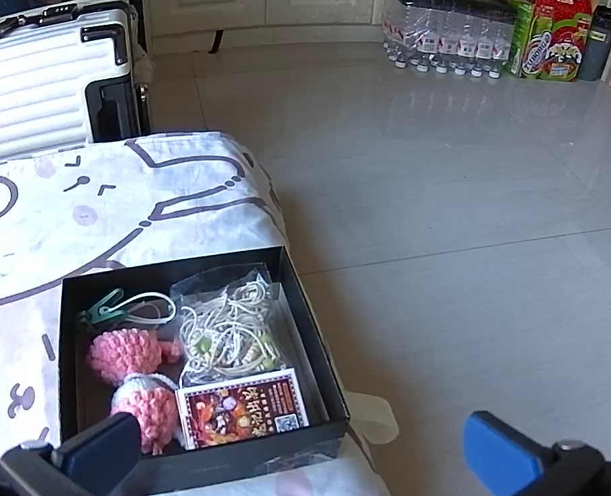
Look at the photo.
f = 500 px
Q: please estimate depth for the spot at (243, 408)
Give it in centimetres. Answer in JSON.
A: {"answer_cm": 33.5}
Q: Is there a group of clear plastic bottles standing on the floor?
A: Yes, there is.
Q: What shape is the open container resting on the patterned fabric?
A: Rectangular
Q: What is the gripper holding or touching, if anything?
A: The gripper isn't holding anything.
